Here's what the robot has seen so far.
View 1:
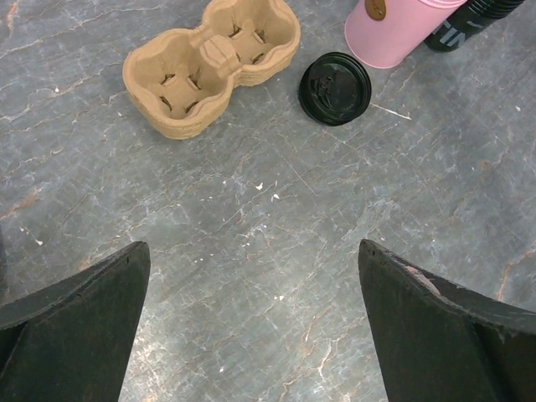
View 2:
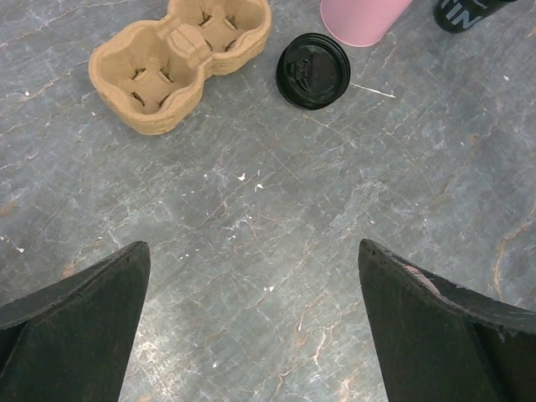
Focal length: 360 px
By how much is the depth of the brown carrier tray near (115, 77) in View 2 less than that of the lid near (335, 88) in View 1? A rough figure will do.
8cm
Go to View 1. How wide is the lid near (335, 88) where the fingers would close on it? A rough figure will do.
10cm
